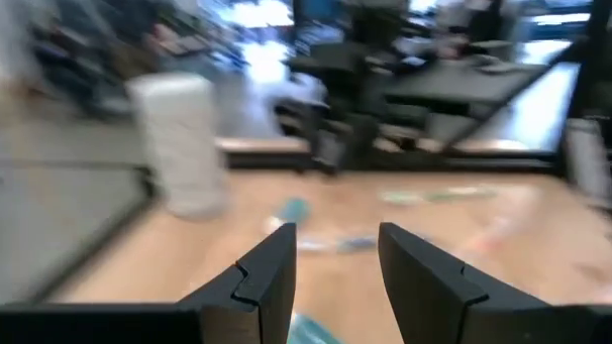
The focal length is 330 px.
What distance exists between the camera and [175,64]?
4.411 metres

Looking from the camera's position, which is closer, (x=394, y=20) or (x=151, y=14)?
(x=394, y=20)

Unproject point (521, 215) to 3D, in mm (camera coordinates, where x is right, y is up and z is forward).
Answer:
(323, -65, 486)

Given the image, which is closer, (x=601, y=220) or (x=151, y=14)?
(x=601, y=220)

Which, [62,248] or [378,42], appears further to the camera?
[62,248]

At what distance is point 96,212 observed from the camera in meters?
2.190

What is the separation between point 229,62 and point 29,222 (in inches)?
134.68

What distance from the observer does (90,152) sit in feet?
10.451

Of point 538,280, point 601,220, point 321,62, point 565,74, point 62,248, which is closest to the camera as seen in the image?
point 321,62

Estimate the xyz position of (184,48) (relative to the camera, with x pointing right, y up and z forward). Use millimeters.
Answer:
(-1649, 1669, 4436)

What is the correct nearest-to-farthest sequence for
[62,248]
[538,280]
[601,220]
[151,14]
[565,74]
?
[538,280]
[601,220]
[565,74]
[62,248]
[151,14]

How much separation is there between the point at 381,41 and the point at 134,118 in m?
4.443

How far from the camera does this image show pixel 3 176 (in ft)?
9.199

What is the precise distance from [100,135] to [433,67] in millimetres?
3681

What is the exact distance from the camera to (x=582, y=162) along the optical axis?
0.531 metres

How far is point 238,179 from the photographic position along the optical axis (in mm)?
653

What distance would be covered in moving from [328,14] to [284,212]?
2.774ft

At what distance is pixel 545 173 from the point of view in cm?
59.8

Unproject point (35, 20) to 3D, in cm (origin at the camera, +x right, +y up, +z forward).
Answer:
(-302.0, 169.3, 364.5)

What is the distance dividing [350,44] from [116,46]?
4569 millimetres

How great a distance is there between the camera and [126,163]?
9.477 ft

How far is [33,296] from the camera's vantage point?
37.5 centimetres

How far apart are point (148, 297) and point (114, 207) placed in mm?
2166
